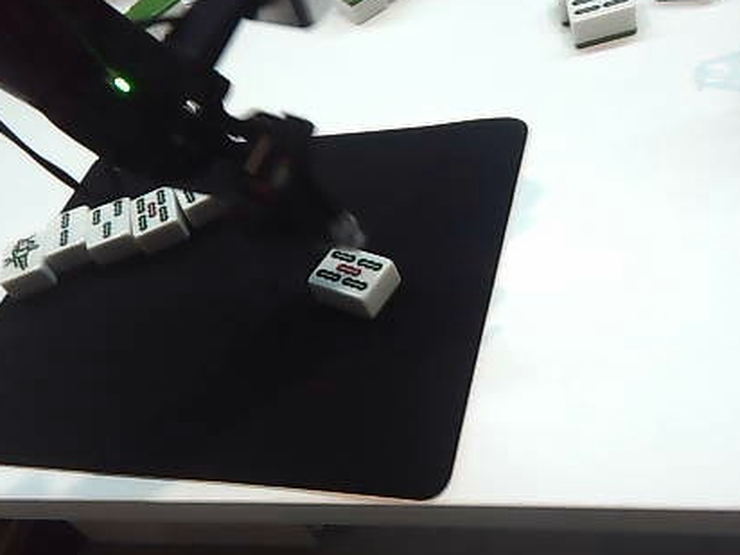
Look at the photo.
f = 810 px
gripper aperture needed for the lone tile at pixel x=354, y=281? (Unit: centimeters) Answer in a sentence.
The width across the lone tile at pixel x=354, y=281 works out to 5.0 cm.
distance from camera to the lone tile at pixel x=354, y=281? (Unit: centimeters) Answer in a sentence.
The scene depth at the lone tile at pixel x=354, y=281 is 47.3 cm.
